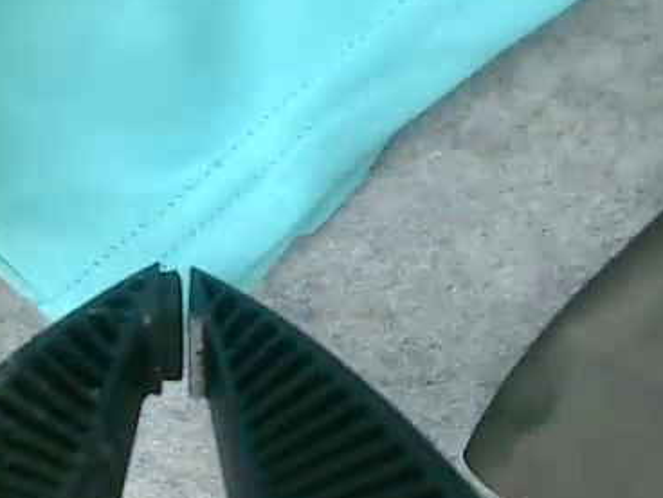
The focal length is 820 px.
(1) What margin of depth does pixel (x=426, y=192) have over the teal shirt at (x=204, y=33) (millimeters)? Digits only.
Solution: 31
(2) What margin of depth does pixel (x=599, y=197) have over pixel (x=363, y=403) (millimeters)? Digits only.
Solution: 82
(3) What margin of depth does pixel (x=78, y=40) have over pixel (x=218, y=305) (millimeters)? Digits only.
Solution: 27
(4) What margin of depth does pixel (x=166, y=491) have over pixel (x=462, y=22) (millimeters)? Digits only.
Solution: 83
